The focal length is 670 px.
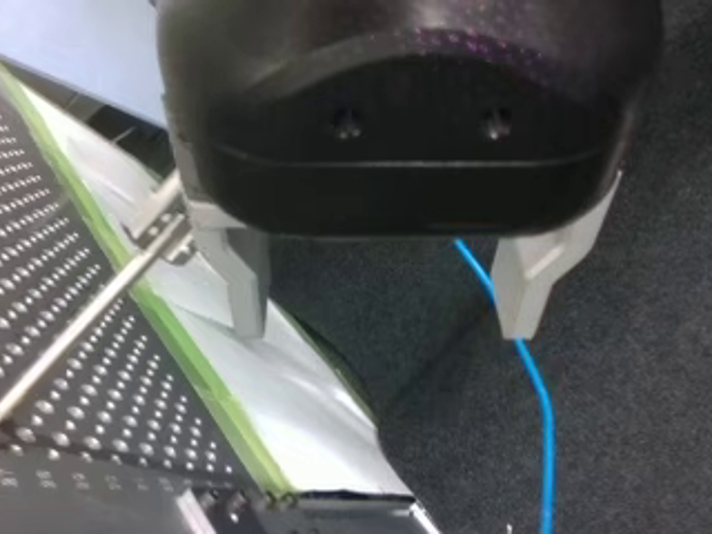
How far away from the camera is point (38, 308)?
390mm

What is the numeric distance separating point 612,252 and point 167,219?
0.593m

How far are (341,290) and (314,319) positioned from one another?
0.199 ft

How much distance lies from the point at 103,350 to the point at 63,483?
0.137 meters

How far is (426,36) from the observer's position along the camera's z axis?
0.074 metres

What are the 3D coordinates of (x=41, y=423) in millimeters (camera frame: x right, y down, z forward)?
(-145, 72, 305)

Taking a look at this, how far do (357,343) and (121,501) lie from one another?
0.658 meters

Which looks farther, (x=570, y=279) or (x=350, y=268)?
(x=350, y=268)

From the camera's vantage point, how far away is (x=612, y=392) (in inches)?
27.30

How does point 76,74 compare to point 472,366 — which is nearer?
point 472,366

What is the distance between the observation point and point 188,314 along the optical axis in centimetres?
59.7

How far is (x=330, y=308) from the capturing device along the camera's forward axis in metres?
0.996

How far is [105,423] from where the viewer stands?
34.7 centimetres

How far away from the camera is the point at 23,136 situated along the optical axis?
63.4 centimetres

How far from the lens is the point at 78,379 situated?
0.361 metres

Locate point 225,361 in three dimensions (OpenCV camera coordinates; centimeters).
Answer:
(-11.1, 8.1, 57.1)

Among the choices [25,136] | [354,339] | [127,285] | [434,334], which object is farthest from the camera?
[354,339]
